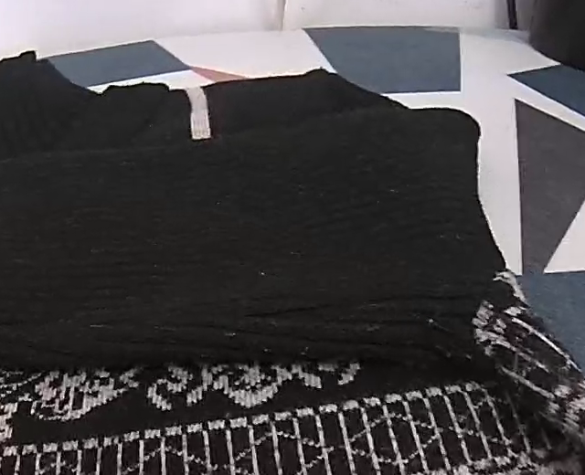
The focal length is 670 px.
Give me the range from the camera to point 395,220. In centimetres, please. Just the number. 21.3
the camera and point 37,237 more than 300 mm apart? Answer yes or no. no
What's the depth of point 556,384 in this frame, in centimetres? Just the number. 15.8
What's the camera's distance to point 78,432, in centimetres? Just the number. 17.0
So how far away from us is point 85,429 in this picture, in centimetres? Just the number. 17.0
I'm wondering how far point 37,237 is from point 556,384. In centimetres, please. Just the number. 16.3
